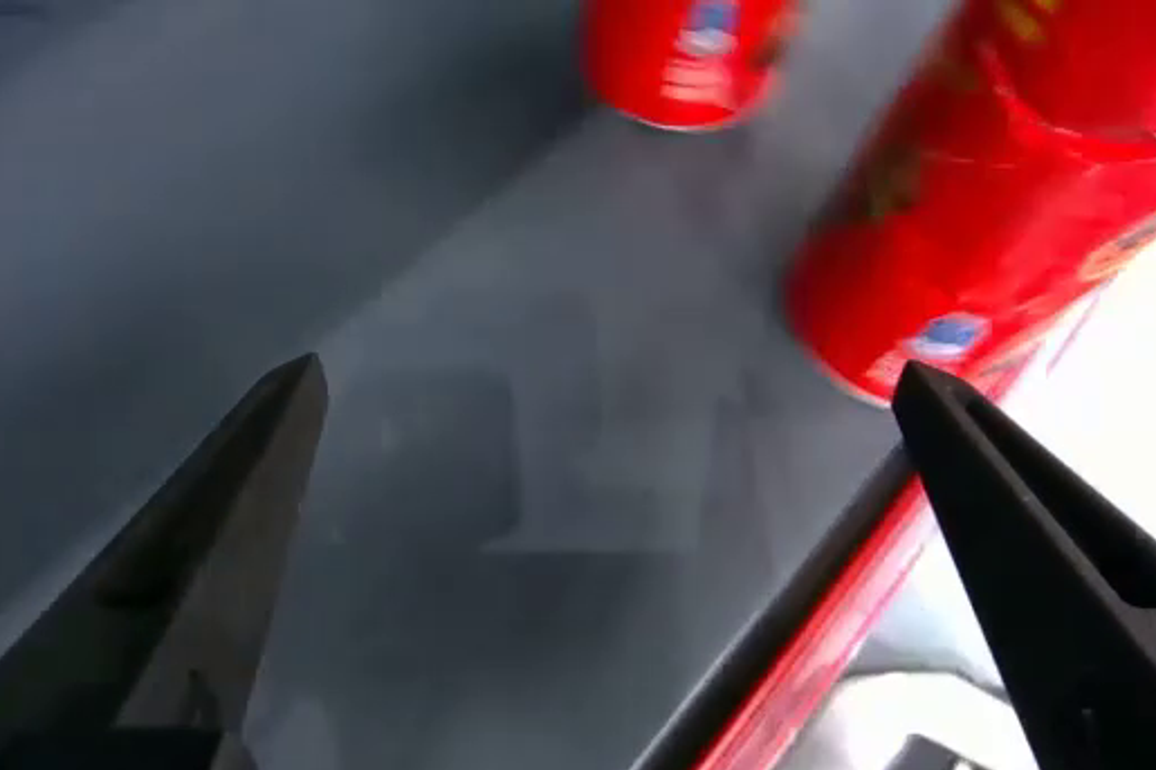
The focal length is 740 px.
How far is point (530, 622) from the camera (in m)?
0.177
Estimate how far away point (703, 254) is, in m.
0.214
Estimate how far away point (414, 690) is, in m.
0.171
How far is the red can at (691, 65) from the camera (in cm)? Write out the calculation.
Physical size ~ 5.4 cm
Edges: (584, 65), (775, 65)
Size in pixels = 775 - 584 = 191 px
Depth = focal length * physical size / size in pixels = 740 * 5.4 / 191 = 20.9 cm
